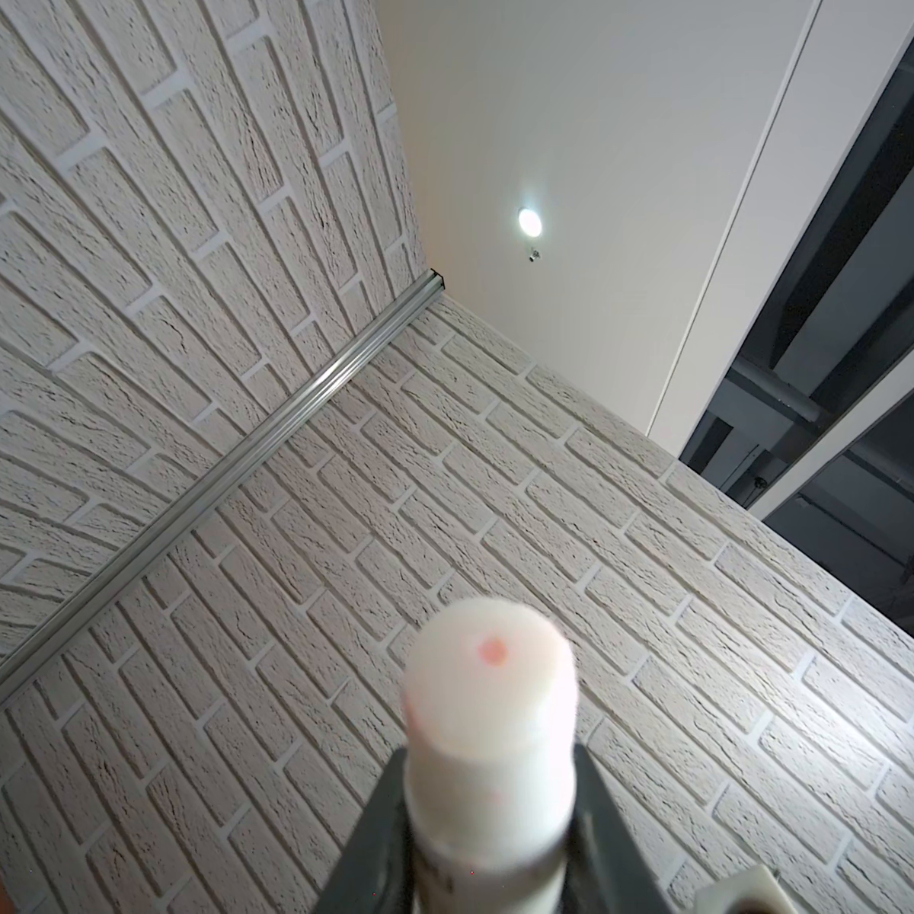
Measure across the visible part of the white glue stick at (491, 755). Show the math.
Real size ≈ 2.2 cm
Opposite edges: (407, 755), (570, 755)
Size in pixels = 570 − 407 = 163 px
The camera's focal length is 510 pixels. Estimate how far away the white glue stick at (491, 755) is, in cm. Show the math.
Distance = focal length × real size / size in pixels = 510 × 2.2 / 163 = 6.9 cm
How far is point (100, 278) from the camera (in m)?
0.514
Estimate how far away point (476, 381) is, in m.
0.807
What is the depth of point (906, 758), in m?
0.574
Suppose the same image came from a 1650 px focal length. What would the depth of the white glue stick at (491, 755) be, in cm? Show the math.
Distance = focal length × real size / size in pixels = 1650 × 2.2 / 163 = 22.3 cm
